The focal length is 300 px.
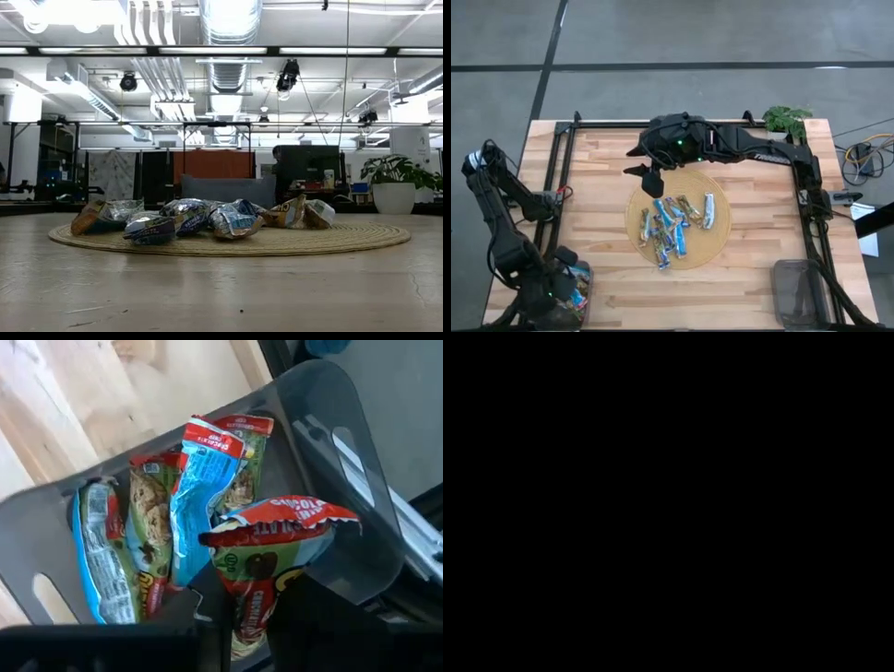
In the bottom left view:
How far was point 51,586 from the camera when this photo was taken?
21.3cm

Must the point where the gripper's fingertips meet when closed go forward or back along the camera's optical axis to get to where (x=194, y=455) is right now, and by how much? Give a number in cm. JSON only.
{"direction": "forward", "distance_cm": 5.9}

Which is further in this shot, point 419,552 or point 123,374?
point 123,374

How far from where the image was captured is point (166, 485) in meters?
0.19

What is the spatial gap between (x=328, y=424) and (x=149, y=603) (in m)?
0.16

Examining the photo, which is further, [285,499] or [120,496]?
[120,496]

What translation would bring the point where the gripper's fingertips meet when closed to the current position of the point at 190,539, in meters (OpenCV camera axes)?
(-0.029, 0.001, 0.080)

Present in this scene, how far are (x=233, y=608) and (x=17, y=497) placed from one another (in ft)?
0.36

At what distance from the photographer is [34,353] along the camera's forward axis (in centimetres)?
19.0

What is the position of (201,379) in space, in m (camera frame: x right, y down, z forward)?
(-0.014, -0.092, 0.216)

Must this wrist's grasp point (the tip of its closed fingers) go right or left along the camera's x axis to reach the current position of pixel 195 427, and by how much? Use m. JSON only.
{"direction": "left", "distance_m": 0.023}

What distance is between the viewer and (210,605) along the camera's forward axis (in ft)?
0.21

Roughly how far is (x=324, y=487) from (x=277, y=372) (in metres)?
0.09

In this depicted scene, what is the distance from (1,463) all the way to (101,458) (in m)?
0.06

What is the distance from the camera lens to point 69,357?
0.20m

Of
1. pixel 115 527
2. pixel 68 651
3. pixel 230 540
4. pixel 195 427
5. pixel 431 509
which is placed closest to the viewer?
pixel 68 651

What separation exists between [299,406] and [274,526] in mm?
191

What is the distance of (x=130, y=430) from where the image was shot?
8.27 inches

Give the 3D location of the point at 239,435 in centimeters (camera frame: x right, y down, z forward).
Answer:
(1.1, -4.2, 17.9)

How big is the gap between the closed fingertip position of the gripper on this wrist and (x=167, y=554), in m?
0.10

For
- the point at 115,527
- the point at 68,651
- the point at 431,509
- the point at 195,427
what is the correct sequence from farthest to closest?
the point at 431,509
the point at 115,527
the point at 195,427
the point at 68,651

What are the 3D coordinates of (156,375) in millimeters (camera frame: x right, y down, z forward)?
(-46, -91, 209)

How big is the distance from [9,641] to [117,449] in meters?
0.19

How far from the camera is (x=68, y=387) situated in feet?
0.65

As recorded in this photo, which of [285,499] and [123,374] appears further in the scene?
[123,374]

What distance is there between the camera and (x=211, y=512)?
0.624ft

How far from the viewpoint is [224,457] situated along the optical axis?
0.17m
